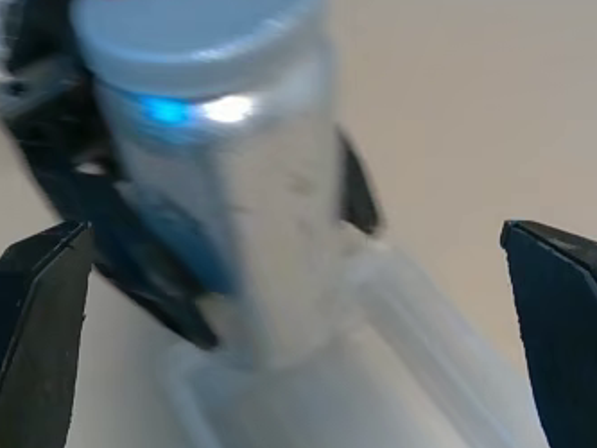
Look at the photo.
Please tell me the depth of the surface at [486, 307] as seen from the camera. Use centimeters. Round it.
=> I'd say 29cm.
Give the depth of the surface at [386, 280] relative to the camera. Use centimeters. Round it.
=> It's 29cm away.
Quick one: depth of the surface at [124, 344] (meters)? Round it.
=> I'd say 0.28m.
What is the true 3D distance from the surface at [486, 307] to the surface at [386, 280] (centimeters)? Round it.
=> Around 4cm, point to point.
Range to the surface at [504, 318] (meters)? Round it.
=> I'd estimate 0.29m.
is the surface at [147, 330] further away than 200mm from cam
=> yes
